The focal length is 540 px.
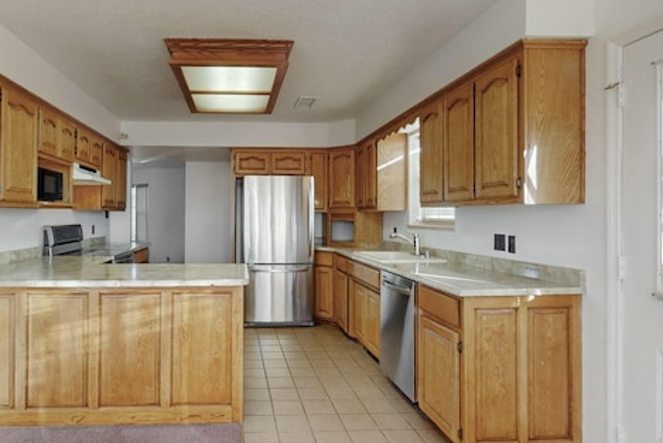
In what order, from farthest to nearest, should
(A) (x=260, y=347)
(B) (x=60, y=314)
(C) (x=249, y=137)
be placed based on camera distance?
(C) (x=249, y=137)
(A) (x=260, y=347)
(B) (x=60, y=314)

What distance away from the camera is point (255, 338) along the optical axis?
555 cm

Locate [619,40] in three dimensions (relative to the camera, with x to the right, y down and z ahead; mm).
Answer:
(1313, -824, 2431)

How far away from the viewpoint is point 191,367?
10.6 feet

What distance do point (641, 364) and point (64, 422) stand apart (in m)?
3.07

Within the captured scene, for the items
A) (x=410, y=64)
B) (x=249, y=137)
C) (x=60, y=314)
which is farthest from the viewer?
(x=249, y=137)

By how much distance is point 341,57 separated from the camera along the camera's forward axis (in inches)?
154

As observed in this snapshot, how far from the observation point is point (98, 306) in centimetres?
318

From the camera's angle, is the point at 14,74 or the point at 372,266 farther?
the point at 372,266

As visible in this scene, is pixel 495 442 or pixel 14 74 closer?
pixel 495 442

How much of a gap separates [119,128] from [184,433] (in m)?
4.26

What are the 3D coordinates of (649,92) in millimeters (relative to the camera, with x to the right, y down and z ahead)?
(1359, -550, 2281)

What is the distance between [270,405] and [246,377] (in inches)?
26.6

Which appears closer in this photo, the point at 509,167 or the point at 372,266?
the point at 509,167

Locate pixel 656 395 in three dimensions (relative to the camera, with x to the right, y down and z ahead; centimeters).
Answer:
(136, 73, 225)

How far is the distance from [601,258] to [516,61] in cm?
105

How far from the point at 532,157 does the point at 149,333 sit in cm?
235

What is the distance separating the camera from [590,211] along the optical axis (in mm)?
2597

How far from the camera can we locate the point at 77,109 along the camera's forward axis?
15.9ft

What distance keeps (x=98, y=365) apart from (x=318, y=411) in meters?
1.36

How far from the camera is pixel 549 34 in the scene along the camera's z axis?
8.59 feet

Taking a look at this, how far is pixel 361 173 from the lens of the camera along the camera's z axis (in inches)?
236

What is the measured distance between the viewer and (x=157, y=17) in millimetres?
3120
